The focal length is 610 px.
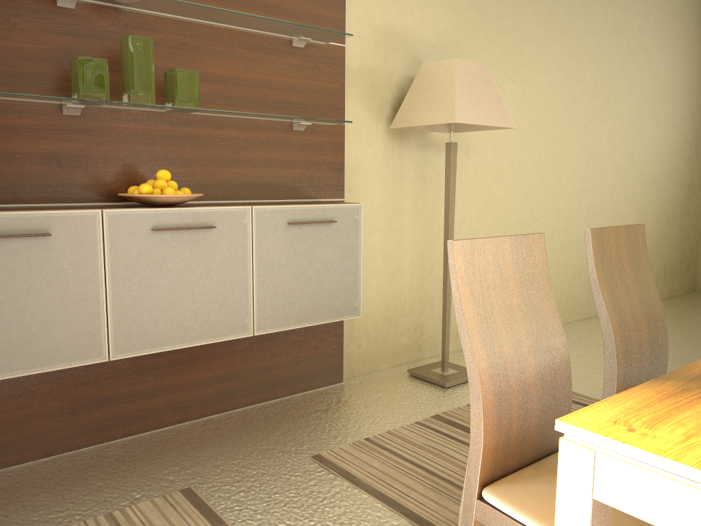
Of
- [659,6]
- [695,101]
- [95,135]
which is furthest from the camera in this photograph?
[695,101]

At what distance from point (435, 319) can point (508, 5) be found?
2155 millimetres

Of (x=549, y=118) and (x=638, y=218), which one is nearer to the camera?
(x=549, y=118)

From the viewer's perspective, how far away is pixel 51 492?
7.33 ft

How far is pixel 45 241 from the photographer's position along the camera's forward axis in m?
2.10

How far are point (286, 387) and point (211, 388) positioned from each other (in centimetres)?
43

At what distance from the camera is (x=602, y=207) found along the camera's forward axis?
16.7ft

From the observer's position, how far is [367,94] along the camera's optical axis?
11.1 feet

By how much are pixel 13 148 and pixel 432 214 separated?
2359 millimetres

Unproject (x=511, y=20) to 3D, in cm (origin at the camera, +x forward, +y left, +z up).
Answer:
(409, -109, 164)

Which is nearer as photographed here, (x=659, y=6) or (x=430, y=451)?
(x=430, y=451)

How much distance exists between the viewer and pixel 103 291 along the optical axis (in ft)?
7.34

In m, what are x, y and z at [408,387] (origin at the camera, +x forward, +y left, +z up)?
(3.40, -0.32, -0.70)

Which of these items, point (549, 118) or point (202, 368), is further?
point (549, 118)

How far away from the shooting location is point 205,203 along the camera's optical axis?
9.24 ft

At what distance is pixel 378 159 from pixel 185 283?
1.51 meters

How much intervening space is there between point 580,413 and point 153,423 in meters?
2.27

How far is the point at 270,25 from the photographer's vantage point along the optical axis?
8.98 ft

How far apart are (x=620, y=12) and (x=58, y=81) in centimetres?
440

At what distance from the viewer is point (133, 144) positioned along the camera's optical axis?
8.47ft

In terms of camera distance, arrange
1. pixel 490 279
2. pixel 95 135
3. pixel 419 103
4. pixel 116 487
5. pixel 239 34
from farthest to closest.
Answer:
pixel 419 103, pixel 239 34, pixel 95 135, pixel 116 487, pixel 490 279

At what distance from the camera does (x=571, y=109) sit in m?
4.65

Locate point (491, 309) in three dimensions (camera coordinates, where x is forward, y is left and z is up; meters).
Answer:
(1.41, -0.33, -0.11)
